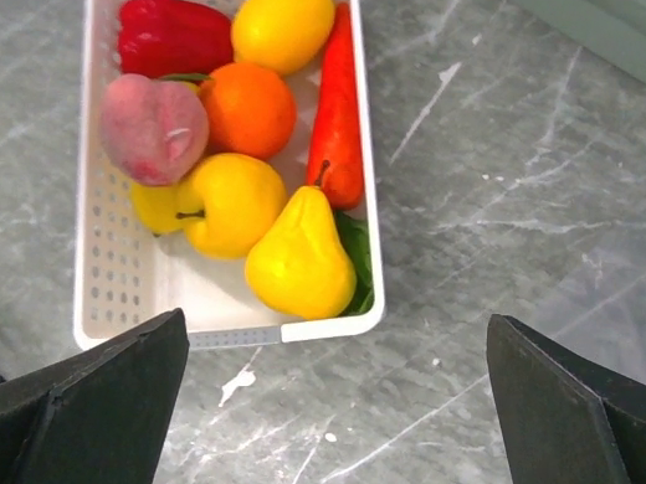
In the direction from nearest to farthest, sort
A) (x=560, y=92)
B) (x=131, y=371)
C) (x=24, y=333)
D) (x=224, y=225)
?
(x=131, y=371), (x=224, y=225), (x=560, y=92), (x=24, y=333)

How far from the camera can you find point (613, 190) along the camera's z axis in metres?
0.38

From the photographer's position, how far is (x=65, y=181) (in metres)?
0.50

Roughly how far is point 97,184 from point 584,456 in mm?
386

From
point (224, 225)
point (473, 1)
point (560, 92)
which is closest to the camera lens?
point (224, 225)

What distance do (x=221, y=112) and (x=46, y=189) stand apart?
0.22 meters

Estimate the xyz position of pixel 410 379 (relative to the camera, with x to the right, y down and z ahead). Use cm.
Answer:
(6.4, 10.0, 38.7)

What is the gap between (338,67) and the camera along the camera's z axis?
41.9 centimetres

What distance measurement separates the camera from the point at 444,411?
0.38m

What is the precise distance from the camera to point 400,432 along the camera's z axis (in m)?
0.38

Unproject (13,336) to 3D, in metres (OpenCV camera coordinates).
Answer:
(-0.266, 0.082, 0.476)

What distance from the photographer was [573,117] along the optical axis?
1.309ft

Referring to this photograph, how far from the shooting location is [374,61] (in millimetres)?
449

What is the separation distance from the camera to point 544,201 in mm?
391

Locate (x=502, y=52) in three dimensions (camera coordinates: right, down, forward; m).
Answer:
(0.143, -0.151, 0.424)

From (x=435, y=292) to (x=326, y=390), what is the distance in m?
0.11

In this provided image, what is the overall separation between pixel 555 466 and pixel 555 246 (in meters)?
0.32

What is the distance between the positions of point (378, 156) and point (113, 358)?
346 millimetres

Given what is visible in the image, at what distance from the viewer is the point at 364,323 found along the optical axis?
1.049 feet

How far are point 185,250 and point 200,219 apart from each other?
0.236 ft

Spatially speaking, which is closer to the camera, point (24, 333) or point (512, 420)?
point (512, 420)

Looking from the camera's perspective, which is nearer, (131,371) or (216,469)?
(131,371)

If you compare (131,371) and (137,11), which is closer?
(131,371)
